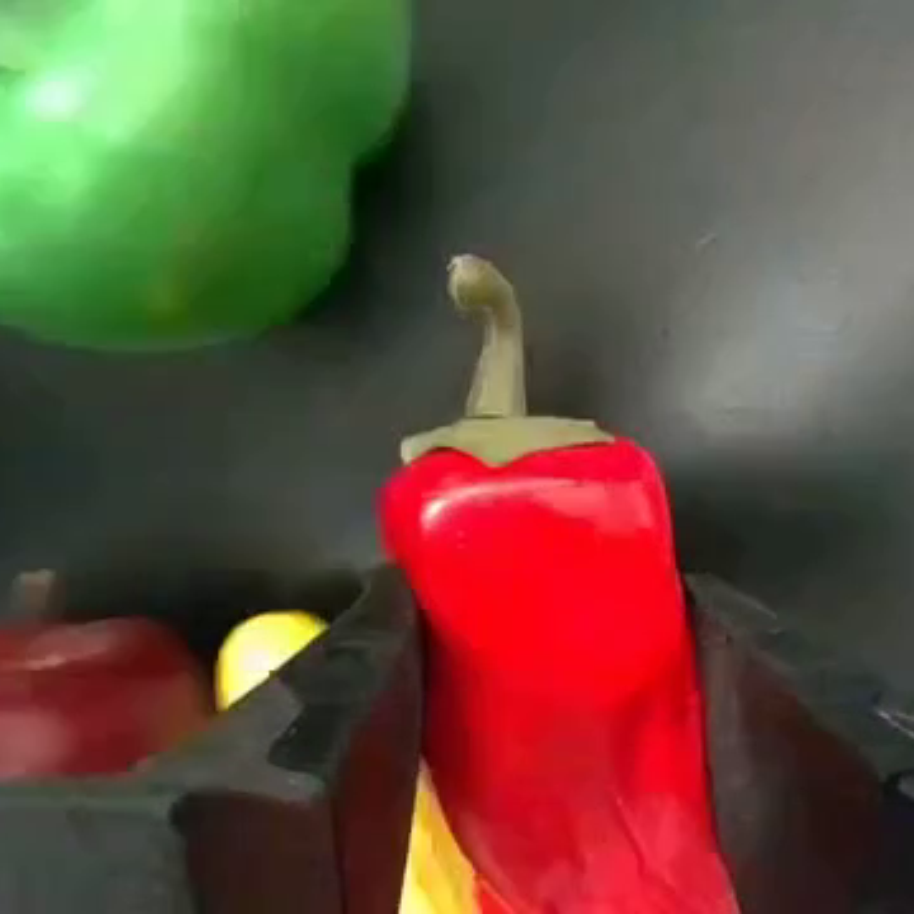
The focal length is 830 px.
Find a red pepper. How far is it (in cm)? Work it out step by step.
Position in the image: (526, 511)
Endpoints: (427, 615), (677, 569)
Apparent size = √((677 − 427)² + (615 − 569)²) = 254 px
Actual size ≈ 2.9 cm
Distance from the camera = focal length × actual size / apparent size = 830 × 2.9 / 254 = 9.5 cm
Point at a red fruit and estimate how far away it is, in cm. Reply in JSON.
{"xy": [46, 699], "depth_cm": 12.2}
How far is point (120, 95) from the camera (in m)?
0.090
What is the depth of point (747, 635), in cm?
8.4
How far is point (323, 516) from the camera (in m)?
0.167
